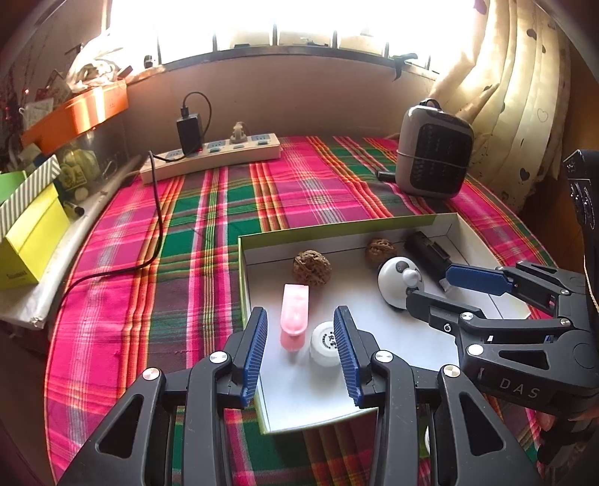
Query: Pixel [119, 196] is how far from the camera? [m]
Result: 0.308m
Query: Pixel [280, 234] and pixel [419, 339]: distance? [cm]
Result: 14.3cm
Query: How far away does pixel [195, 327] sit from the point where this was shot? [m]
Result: 0.163m
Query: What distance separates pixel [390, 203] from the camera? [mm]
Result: 287mm
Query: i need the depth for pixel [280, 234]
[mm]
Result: 190mm
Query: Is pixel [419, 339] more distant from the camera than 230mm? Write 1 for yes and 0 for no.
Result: 0
